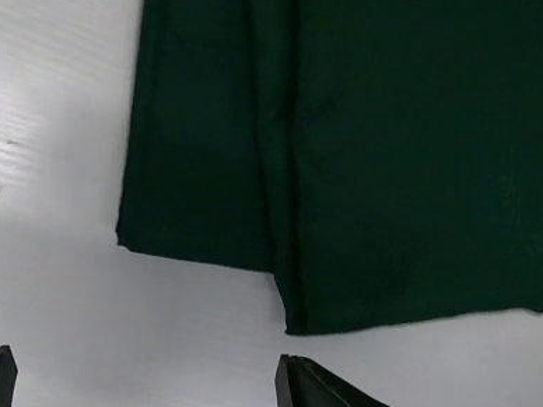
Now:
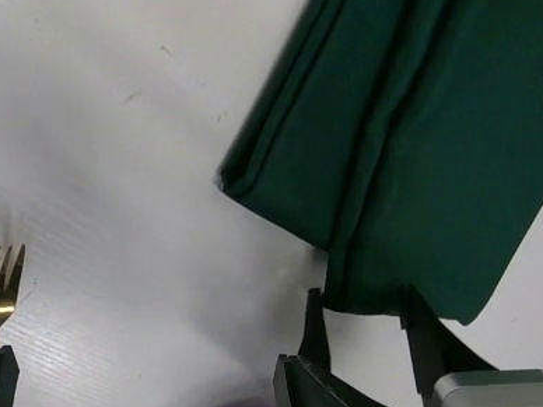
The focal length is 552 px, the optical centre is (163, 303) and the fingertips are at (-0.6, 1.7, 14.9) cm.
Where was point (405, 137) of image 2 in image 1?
[304, 129]
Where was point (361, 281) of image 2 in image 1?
[321, 295]
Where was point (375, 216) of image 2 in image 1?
[310, 221]
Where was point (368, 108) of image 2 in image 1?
[249, 117]
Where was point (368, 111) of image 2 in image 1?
[255, 119]
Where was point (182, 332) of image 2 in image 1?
[157, 394]
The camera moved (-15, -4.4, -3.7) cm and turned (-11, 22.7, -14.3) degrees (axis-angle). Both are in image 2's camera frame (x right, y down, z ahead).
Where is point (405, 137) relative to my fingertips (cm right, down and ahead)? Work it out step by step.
Same point in image 1: (304, 129)
Lens distortion: small
Without the rotation = (304, 129) rotated by (11, -22.7, 14.3) degrees = (140, 28)
Parallax in x = 140 − 405 = -265 px
Pixels from centre = 140 − 163 = -23 px
Depth = (focal length × move right − pixels from centre × move ahead) ÷ parallax = (552 × (-15) − (-23) × (-3.7)) ÷ (-265) = (-8280 − 85.1) ÷ (-265) = -8365.1 ÷ (-265) = 31.6 cm
Right of the camera ≈ 14.0 cm
Down from the camera ≈ -9.6 cm
Offset = (right, down, depth) − fingertips = (14.0, -9.6, 31.6) − (-0.6, 1.7, 14.9) = (14.6, -11.3, 16.7) cm
Between the fingers? no
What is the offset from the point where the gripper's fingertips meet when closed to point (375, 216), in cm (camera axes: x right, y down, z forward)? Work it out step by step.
Same point in image 1: (310, 221)
Lens distortion: small
Without the rotation = (310, 221) rotated by (11, -22.7, 14.3) degrees = (120, 125)
Parallax in x = 120 − 375 = -255 px
Pixels from centre = 120 − 163 = -43 px
Depth = (focal length × move right − pixels from centre × move ahead) ÷ parallax = (552 × (-15) − (-43) × (-3.7)) ÷ (-255) = (-8280 − 159.1) ÷ (-255) = -8439.1 ÷ (-255) = 33.1 cm
Right of the camera = (x − centre x) × depth ÷ focal length = (375 − 163) × 33.1 ÷ 552 = 12.7 cm
Down from the camera = (y − centre y) × depth ÷ focal length = (216 − 303) × 33.1 ÷ 552 = -5.2 cm
Offset = (right, down, depth) − fingertips = (12.7, -5.2, 33.1) − (-0.6, 1.7, 14.9) = (13.3, -6.9, 18.2) cm
Between the fingers? no
